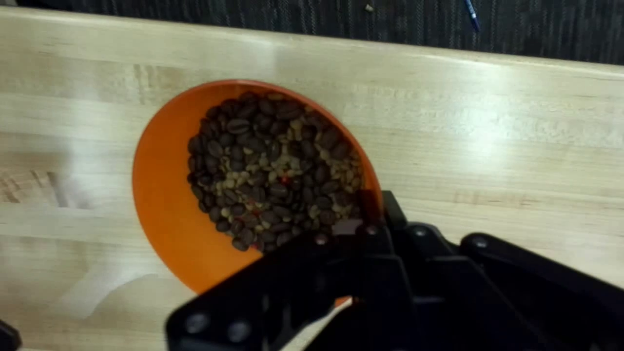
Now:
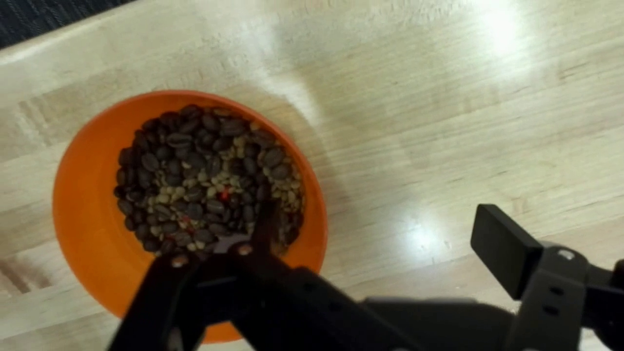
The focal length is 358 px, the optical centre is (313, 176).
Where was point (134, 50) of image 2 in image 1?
[243, 66]
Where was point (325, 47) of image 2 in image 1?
[379, 121]
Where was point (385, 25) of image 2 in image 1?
[425, 123]
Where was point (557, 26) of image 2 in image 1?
[532, 170]
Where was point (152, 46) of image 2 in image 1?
[258, 69]
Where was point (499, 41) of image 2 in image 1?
[492, 165]
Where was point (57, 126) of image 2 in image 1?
[156, 93]
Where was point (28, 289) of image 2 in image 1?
[66, 205]
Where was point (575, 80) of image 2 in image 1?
[529, 209]
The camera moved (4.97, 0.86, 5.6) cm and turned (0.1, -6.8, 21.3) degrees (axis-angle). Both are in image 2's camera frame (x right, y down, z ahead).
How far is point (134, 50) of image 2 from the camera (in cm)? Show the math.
Same point in image 1: (243, 66)
Lens distortion: small
With the camera's turn undone = (243, 66) rotated by (-0.1, 6.8, -21.3) degrees = (251, 94)
Shift in x = 251 − 134 = 117 px
Pixels from centre = 251 − 313 = -62 px
Depth = (focal length × move right − pixels from centre × move ahead) ÷ shift = (358 × 4.97 − (-62) × 5.6) ÷ 117 = (1779.26 − (-347.2)) ÷ 117 = 2126.46 ÷ 117 = 18.2 cm
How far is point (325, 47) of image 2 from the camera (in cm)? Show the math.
Same point in image 1: (379, 121)
Lens distortion: small
With the camera's turn undone = (379, 121) rotated by (-0.1, 6.8, -21.3) degrees = (398, 92)
Shift in x = 398 − 325 = 73 px
Pixels from centre = 398 − 313 = 85 px
Depth = (focal length × move right − pixels from centre × move ahead) ÷ shift = (358 × 4.97 − 85 × 5.6) ÷ 73 = (1779.26 − 476) ÷ 73 = 1303.26 ÷ 73 = 17.9 cm
